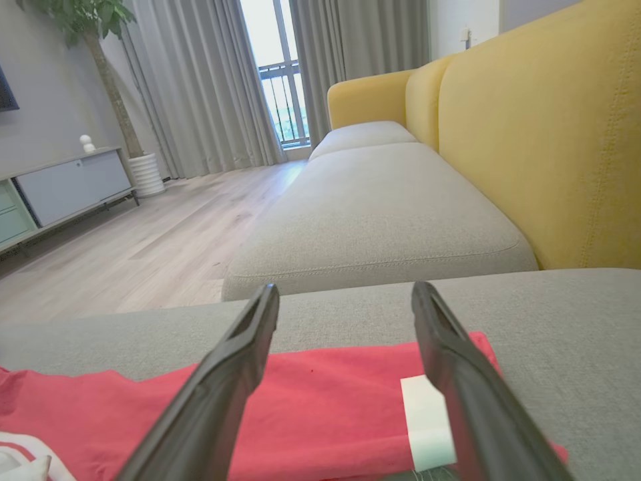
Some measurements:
Checking the spot at pixel (12, 243) against the spot at pixel (479, 454), the one with less depth is the spot at pixel (479, 454).
The spot at pixel (506, 147) is at a depth of 0.7 m.
The range from the camera to the spot at pixel (137, 123) is 3.5 m.
The segment joining the spot at pixel (515, 22) and the spot at pixel (68, 18) has a length of 3.1 m.
From the spot at pixel (12, 243) to the spot at pixel (137, 123) it is 2.0 m.
Comparing how far the spot at pixel (49, 73) and the spot at pixel (515, 22) are from the camera, the farther is the spot at pixel (49, 73).
From the lens, the spot at pixel (68, 18) is about 2.6 m away.
